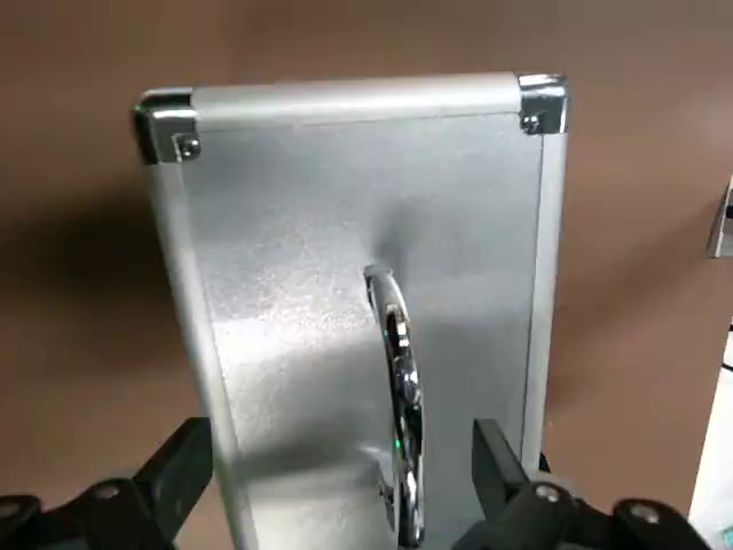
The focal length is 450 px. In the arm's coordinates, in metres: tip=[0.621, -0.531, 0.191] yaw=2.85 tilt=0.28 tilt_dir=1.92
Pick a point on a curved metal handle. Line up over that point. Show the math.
Curved metal handle: pixel (395, 378)
Spot straight below the gripper: (337, 382)
Error right in the image ≈ 0.016 m
Error up in the image ≈ 0.023 m
Image right, in the arm's axes = (cos(yaw), sin(yaw)) = (cos(2.85), sin(2.85)) = (-0.958, 0.287)
Image up, in the arm's axes = (-sin(yaw), cos(yaw)) = (-0.287, -0.958)
Move = error right × image right + error up × image up = 0.016 × (-0.958, 0.287) + 0.023 × (-0.287, -0.958) = (-0.022, -0.017) m
Goal = tip + move = (0.621, -0.531) + (-0.022, -0.017) = (0.599, -0.548) m
Length of the move = √((-0.022)² + (-0.017)²) = 0.028 m
Lined up to begin with (within 0.02 m)? 0.028 ≥ 0.02, so no
